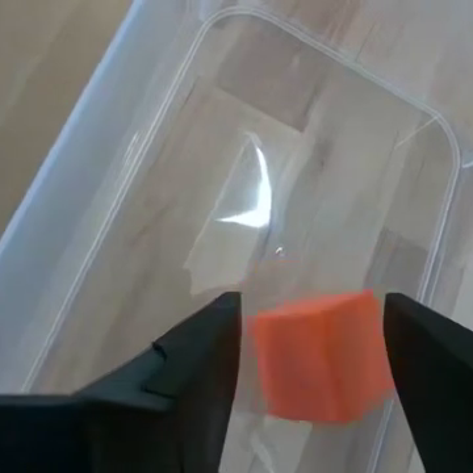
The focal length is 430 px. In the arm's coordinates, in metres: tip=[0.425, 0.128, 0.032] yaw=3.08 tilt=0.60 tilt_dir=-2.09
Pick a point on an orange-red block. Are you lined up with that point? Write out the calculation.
Orange-red block: at (317, 355)
Spot straight below the gripper: (304, 315)
Gap right in the picture ≈ 0.004 m
Gap up in the picture ≈ -0.012 m
Picture right, in the arm's axes = (cos(yaw), sin(yaw)) = (cos(3.08), sin(3.08)) = (-0.998, 0.062)
Picture up, in the arm's axes = (-sin(yaw), cos(yaw)) = (-0.062, -0.998)
Move = gap right × picture right + gap up × picture up = 0.004 × (-0.998, 0.062) + (-0.012) × (-0.062, -0.998) = (-0.003, 0.012) m
Target = tip + move = (0.425, 0.128) + (-0.003, 0.012) = (0.422, 0.140) m
Distance to move = √((-0.003)² + 0.012²) = 0.012 m
Lined up (within 0.02 m)? 0.012 < 0.02, so yes
